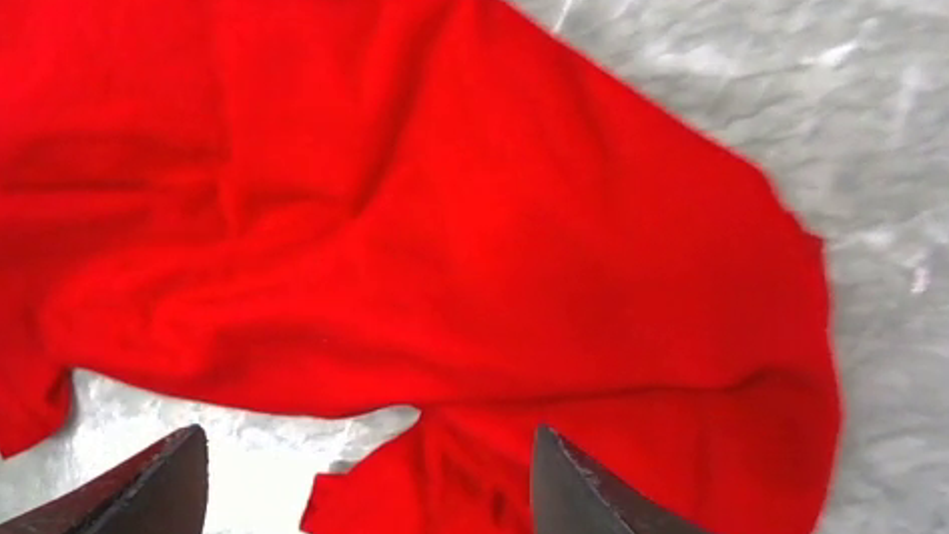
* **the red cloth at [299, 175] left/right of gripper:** Left
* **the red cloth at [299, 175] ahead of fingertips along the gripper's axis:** 0.150 m
